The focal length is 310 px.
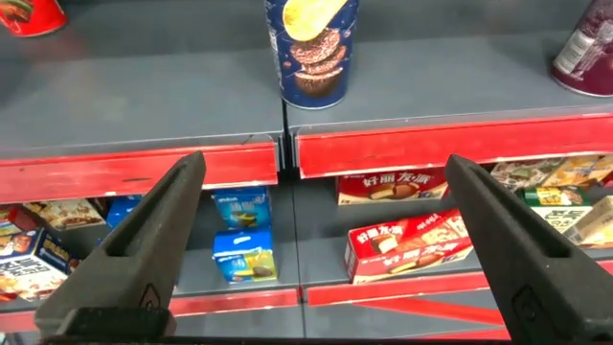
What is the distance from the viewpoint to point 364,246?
0.505 metres

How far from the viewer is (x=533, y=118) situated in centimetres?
28.2

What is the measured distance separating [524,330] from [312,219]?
0.579 m

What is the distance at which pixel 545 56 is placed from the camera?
12.98 inches

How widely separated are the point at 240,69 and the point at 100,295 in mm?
294

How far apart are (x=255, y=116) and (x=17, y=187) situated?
211 mm

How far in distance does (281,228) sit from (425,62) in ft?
1.410

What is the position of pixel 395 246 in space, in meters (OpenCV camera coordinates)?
(0.144, 0.122, 0.507)

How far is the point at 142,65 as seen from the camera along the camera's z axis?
335mm

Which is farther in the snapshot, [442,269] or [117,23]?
[442,269]

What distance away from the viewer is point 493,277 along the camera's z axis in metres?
0.094

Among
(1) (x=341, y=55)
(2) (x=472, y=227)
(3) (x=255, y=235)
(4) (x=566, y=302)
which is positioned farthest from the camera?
(3) (x=255, y=235)

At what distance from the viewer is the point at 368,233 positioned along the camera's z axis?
51.8cm

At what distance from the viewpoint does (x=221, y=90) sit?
1.006ft

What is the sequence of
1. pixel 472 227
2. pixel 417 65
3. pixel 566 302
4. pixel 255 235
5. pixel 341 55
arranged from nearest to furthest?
pixel 566 302
pixel 472 227
pixel 341 55
pixel 417 65
pixel 255 235

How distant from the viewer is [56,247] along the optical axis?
50.7cm

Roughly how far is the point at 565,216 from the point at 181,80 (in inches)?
23.75

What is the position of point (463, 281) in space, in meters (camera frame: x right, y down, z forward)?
(0.289, 0.203, 0.576)

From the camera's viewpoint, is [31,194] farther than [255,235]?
No

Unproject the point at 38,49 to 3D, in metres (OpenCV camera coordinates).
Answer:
(-0.308, -0.140, 0.360)

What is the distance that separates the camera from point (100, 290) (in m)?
0.068

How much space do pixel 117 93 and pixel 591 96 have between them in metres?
0.447

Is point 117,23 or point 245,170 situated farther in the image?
point 117,23
